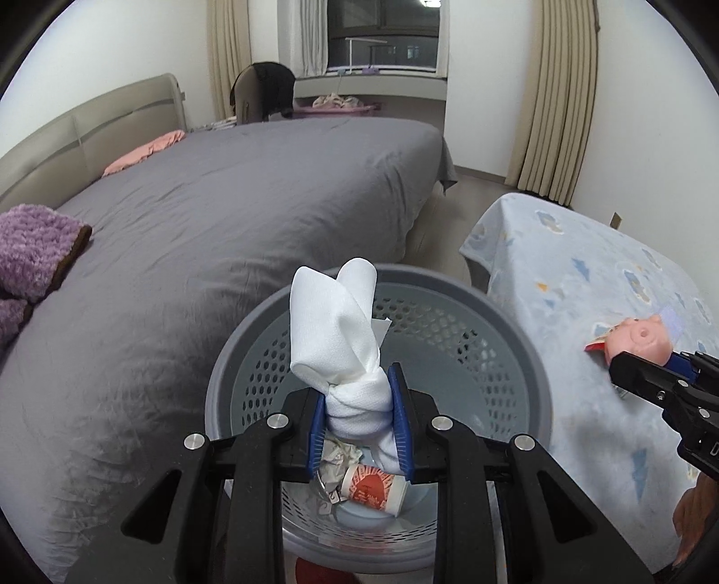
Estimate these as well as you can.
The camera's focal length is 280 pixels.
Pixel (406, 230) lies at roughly 0.77 m from the camera.
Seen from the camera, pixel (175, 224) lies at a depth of 0.35 m.
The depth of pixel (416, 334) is 0.31 m.
